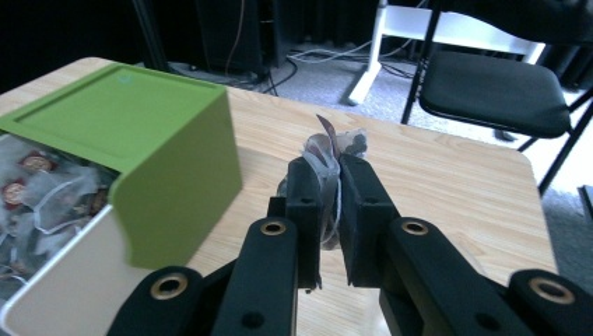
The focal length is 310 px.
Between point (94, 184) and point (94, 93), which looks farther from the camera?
point (94, 93)

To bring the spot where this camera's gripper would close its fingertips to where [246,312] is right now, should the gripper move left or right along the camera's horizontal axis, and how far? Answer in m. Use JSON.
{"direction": "left", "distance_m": 0.017}

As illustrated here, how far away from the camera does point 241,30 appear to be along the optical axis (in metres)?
1.443

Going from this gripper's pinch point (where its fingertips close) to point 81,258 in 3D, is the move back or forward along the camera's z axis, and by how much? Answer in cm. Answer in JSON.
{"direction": "forward", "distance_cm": 6.3}

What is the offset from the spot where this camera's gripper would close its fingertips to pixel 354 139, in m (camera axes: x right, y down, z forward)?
(0.015, -0.018, 0.014)

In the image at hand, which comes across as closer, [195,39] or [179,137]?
[179,137]

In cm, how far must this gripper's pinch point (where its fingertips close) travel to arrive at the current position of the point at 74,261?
15.4

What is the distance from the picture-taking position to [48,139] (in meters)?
0.213

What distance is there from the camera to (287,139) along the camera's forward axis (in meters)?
0.420

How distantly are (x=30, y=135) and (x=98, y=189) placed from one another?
0.220 ft

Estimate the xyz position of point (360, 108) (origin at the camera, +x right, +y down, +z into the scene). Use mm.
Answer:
(320, -295, 1519)

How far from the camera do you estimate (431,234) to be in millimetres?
69

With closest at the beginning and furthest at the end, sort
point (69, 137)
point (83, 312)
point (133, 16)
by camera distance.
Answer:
1. point (83, 312)
2. point (69, 137)
3. point (133, 16)

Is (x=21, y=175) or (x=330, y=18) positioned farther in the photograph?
(x=330, y=18)

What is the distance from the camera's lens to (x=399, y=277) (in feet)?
0.228

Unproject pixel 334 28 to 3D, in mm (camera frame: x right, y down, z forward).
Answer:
(264, -942, 2057)

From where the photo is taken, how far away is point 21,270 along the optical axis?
0.191 meters

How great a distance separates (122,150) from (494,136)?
1467 millimetres

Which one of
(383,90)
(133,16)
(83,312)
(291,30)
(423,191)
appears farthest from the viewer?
(291,30)

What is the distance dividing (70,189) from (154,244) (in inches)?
2.68

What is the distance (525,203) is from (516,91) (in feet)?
2.114

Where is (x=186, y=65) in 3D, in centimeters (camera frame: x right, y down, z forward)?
(-60.5, -56.8, 167.8)

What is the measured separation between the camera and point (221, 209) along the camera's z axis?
31.9 cm

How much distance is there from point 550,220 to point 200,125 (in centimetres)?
125.6

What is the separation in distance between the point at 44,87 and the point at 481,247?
0.694 meters

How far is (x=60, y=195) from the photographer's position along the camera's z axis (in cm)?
20.7

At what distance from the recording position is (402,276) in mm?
64
